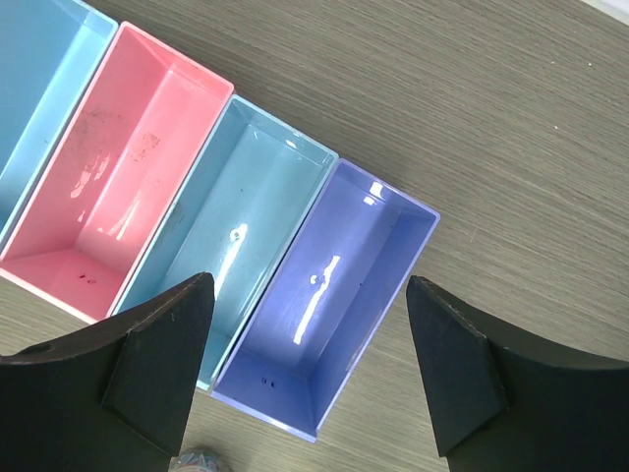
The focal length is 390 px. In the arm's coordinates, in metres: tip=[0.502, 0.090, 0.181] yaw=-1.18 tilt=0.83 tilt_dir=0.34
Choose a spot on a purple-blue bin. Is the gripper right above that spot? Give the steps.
Purple-blue bin: at (364, 235)
Spot straight below the gripper: (300, 250)
Error right in the image ≈ 0.051 m
Error up in the image ≈ 0.013 m
Image right, in the arm's axes = (cos(yaw), sin(yaw)) = (cos(-1.18), sin(-1.18)) = (0.381, -0.925)
Image up, in the arm's axes = (-sin(yaw), cos(yaw)) = (0.925, 0.381)
Move = error right · image right + error up · image up = 0.051 · (0.381, -0.925) + 0.013 · (0.925, 0.381) = (0.031, -0.042) m
New position = tip + move = (0.502, 0.090) + (0.031, -0.042) = (0.533, 0.048) m
Length of the move = √(0.031² + (-0.042)²) = 0.052 m
Lined up (within 0.02 m)? 0.052 ≥ 0.02, so no
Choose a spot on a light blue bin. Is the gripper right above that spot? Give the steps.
Light blue bin: at (53, 39)
Spot straight below the gripper: (300, 250)
Error right in the image ≈ -0.177 m
Error up in the image ≈ 0.151 m
Image right, in the arm's axes = (cos(yaw), sin(yaw)) = (cos(-1.18), sin(-1.18)) = (0.381, -0.925)
Image up, in the arm's axes = (-sin(yaw), cos(yaw)) = (0.925, 0.381)
Move = error right · image right + error up · image up = -0.177 · (0.381, -0.925) + 0.151 · (0.925, 0.381) = (0.072, 0.221) m
New position = tip + move = (0.502, 0.090) + (0.072, 0.221) = (0.574, 0.311) m
Length of the move = √(0.072² + 0.221²) = 0.232 m
Lined up (within 0.02 m)? 0.232 ≥ 0.02, so no
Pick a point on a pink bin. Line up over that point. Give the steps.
Pink bin: at (151, 105)
Spot straight below the gripper: (300, 250)
Error right in the image ≈ -0.115 m
Error up in the image ≈ 0.110 m
Image right, in the arm's axes = (cos(yaw), sin(yaw)) = (cos(-1.18), sin(-1.18)) = (0.381, -0.925)
Image up, in the arm's axes = (-sin(yaw), cos(yaw)) = (0.925, 0.381)
Move = error right · image right + error up · image up = -0.115 · (0.381, -0.925) + 0.110 · (0.925, 0.381) = (0.058, 0.148) m
New position = tip + move = (0.502, 0.090) + (0.058, 0.148) = (0.560, 0.238) m
Length of the move = √(0.058² + 0.148²) = 0.159 m
Lined up to begin with (within 0.02 m)? 0.159 ≥ 0.02, so no
